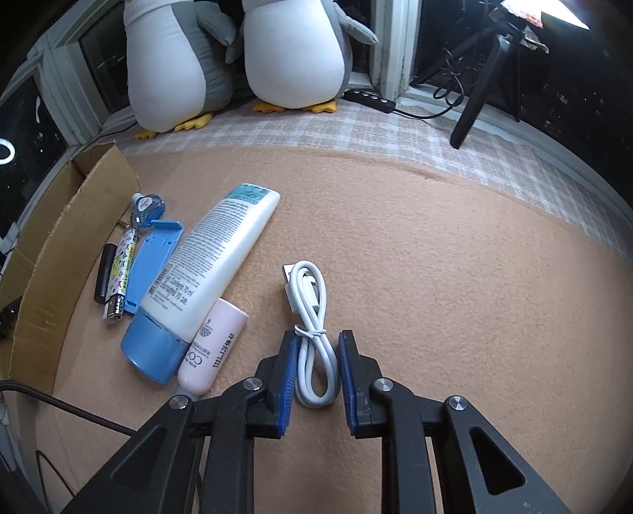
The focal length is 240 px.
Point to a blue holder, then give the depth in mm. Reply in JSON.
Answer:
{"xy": [152, 261], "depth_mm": 155}

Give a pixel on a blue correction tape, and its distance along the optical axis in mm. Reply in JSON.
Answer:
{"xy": [146, 208], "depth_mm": 164}

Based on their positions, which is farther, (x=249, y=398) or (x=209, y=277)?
(x=209, y=277)

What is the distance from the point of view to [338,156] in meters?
0.199

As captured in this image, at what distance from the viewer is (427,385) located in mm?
116

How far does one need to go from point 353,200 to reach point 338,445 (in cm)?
16.0

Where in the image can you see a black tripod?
[479,91]

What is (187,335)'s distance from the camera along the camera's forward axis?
0.373 ft

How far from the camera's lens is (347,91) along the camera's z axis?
0.256 meters

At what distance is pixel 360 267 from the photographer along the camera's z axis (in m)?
0.149

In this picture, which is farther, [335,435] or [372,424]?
[335,435]

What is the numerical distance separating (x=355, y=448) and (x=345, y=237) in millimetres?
129

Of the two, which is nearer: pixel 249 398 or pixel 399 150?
pixel 249 398

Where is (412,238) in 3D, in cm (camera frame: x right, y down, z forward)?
(6.5, -2.4, 15.7)

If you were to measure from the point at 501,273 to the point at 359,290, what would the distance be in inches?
4.35

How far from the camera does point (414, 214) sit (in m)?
0.167

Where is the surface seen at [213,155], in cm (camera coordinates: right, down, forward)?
(-10.7, -12.3, 21.4)

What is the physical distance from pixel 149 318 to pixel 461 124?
1.040ft

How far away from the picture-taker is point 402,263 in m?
0.149

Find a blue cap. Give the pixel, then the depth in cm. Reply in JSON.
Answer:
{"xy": [156, 346], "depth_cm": 10.5}

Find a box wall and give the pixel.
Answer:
(59,253)

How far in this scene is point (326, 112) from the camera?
0.806ft

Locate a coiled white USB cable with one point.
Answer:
(313, 316)
